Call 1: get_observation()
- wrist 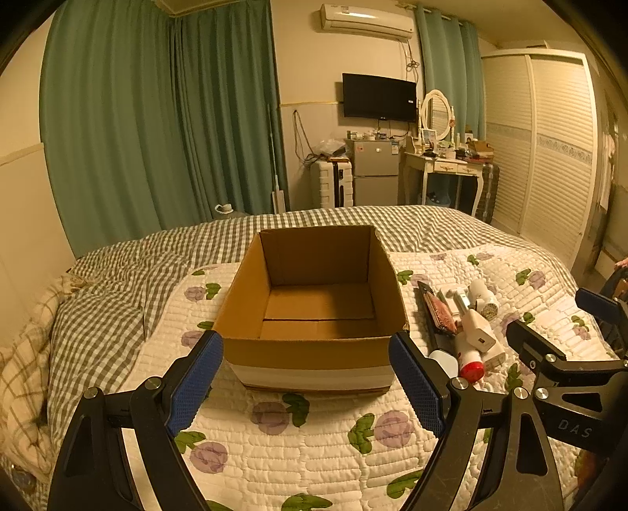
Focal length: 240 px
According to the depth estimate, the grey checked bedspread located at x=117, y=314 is 36 cm from the camera.
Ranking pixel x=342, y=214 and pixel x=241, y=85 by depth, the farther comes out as pixel x=241, y=85.
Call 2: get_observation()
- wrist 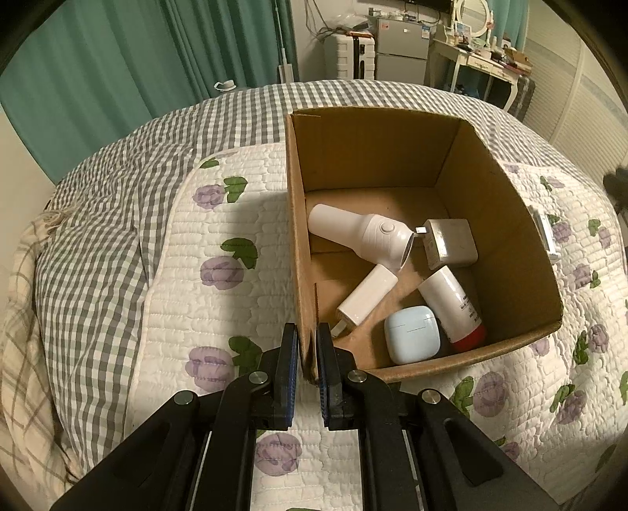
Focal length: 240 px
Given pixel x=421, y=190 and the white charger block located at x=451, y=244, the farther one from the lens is pixel x=421, y=190.
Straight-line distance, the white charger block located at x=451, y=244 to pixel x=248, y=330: 21 cm.
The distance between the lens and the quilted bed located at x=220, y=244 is 26 cm.
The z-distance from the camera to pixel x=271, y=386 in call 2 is 8 cm.
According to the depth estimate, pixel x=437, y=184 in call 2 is 26 cm from the camera.
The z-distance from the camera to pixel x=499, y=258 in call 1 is 40 cm.
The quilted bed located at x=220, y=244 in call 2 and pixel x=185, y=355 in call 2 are 12 cm apart.
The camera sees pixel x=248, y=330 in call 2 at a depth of 21 cm.
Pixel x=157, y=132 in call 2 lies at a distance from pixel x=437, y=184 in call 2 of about 55 cm.
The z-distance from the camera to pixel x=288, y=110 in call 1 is 184 cm.
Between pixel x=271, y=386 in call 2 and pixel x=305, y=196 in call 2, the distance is 24 cm.
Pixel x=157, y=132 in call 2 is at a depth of 40 cm.
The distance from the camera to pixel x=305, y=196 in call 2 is 27 cm.
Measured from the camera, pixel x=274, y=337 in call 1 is 35 cm away.
